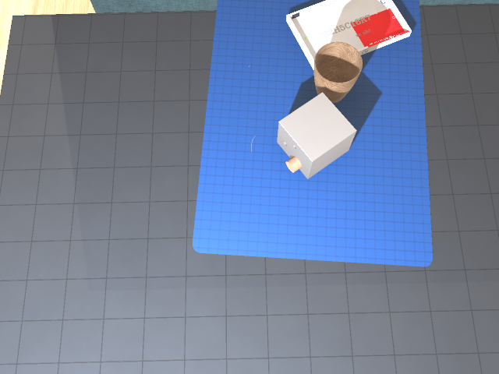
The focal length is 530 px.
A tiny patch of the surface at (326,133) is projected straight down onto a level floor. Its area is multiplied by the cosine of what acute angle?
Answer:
Roughly 0 deg
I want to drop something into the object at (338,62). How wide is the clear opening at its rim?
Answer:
Roughly 67 millimetres
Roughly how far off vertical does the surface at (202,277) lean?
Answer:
Roughly 90 deg
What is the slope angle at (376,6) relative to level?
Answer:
Roughly 0 deg
